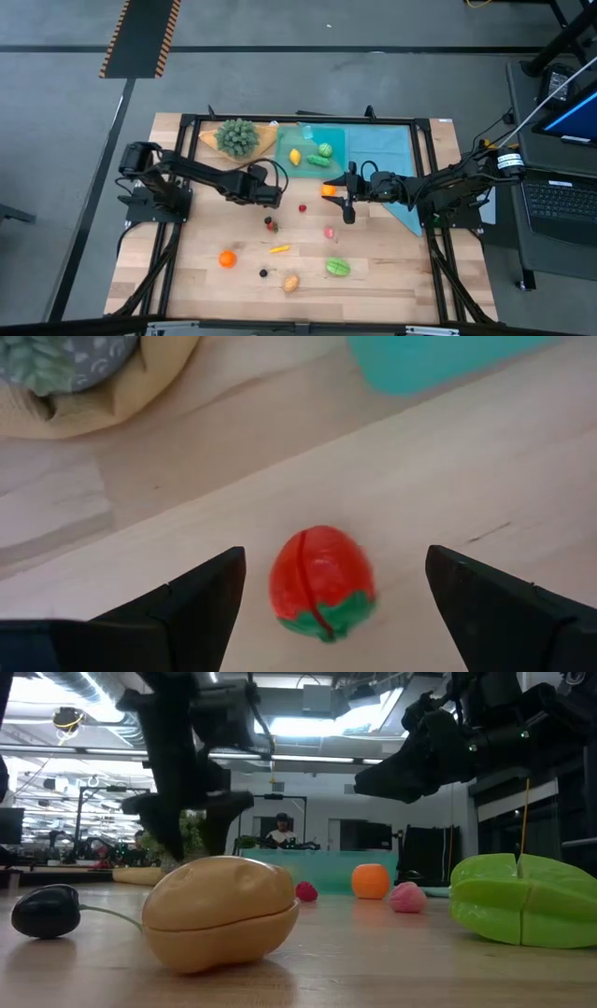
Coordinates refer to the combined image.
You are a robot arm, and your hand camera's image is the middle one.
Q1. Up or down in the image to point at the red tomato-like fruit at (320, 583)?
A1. down

